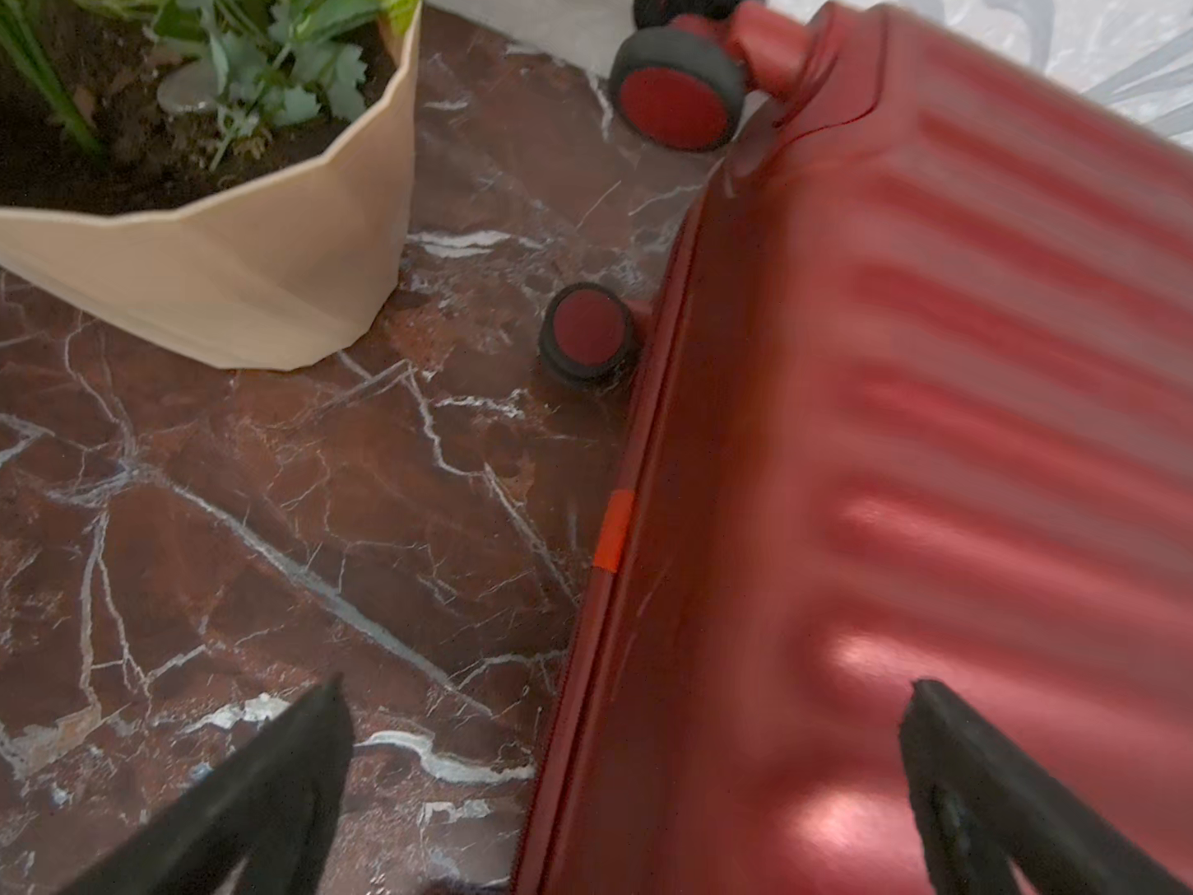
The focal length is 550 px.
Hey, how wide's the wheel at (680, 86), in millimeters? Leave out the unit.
48

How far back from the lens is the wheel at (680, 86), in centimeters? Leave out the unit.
19.6

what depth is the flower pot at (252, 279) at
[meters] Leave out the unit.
0.210

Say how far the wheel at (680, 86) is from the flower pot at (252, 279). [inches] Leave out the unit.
6.8

